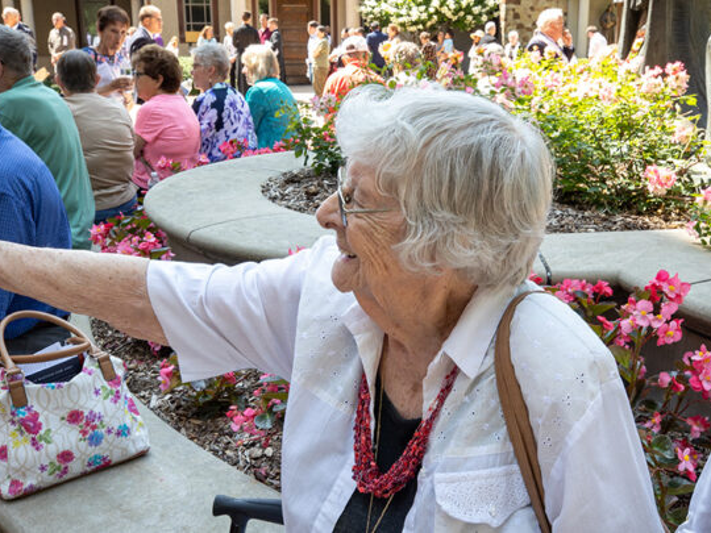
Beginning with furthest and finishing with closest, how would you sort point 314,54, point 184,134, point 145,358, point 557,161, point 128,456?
point 314,54, point 184,134, point 557,161, point 145,358, point 128,456

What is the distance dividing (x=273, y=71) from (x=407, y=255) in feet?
18.6

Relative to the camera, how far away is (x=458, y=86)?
4.78m

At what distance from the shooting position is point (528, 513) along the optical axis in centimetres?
134

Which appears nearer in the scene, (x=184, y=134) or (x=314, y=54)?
(x=184, y=134)

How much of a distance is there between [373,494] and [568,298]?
1128mm

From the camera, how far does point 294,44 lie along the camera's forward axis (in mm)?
24561

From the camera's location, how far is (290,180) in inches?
196

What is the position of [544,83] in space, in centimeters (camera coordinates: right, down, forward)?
(115, -112, 483)

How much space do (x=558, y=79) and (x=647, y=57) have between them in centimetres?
222

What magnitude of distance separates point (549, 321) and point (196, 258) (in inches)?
94.2

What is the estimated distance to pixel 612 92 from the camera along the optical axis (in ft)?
15.1

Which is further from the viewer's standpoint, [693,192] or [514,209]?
[693,192]

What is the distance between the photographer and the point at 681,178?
14.3 ft

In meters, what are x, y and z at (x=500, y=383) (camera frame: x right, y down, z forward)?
(0.25, 0.20, 1.37)

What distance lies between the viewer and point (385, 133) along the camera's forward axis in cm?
139

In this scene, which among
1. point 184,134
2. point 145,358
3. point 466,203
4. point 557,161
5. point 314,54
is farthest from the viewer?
point 314,54

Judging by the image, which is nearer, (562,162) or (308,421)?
(308,421)

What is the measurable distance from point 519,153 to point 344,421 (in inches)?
24.1

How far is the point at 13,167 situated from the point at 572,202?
3.00 meters

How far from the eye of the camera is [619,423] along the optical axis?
4.38 ft

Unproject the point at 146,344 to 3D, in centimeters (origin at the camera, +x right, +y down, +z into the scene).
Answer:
(-92, 34, 342)

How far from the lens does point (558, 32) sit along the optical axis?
8790 mm
